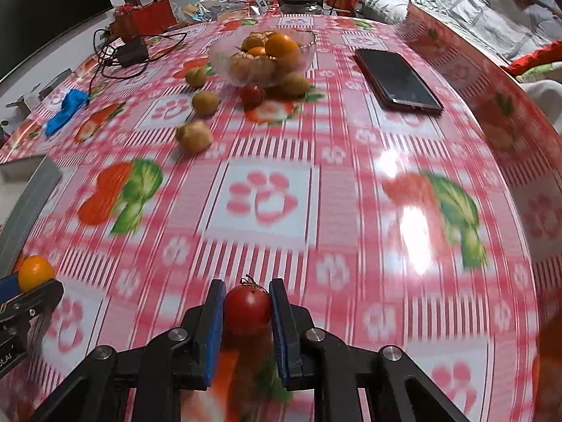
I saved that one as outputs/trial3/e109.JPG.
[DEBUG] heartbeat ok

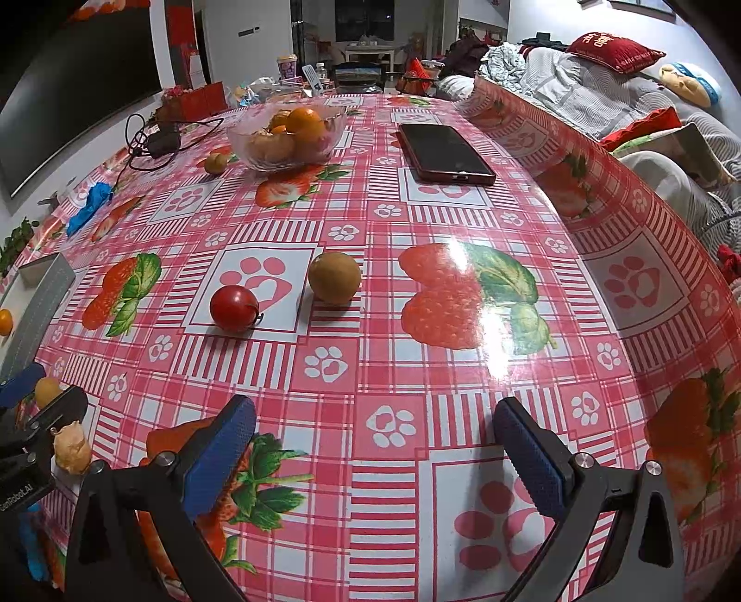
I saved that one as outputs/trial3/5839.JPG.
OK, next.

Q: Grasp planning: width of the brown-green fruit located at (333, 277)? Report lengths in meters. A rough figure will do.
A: The brown-green fruit located at (333, 277): about 0.03 meters.
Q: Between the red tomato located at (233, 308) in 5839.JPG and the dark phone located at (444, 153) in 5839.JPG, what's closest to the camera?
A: The nearer one is the red tomato.
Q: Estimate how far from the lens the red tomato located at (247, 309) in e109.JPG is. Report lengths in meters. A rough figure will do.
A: I'd estimate 0.10 meters.
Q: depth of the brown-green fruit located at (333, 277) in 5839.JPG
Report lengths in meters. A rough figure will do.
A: 0.13 meters or so.
